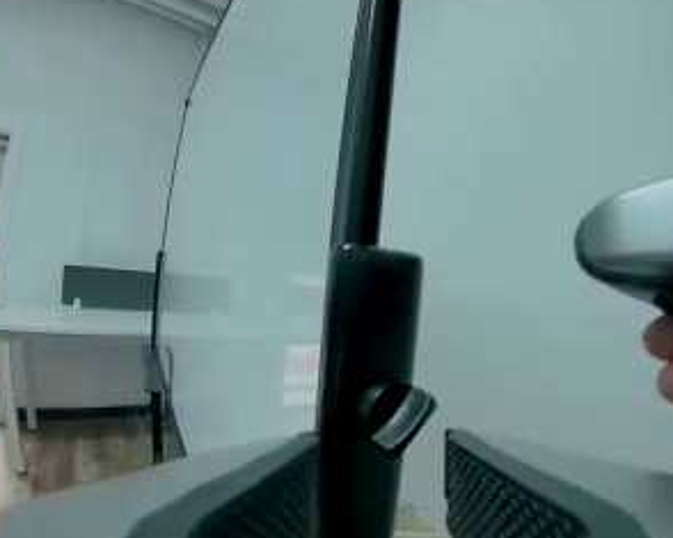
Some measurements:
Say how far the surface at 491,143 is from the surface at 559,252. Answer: Roughly 0.39m in a straight line.
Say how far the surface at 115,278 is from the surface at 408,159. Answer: Roughly 1.88m in a straight line.
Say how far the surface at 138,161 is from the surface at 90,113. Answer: Roughly 0.45m in a straight line.
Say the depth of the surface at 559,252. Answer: The camera is 0.74m from the surface at 559,252.
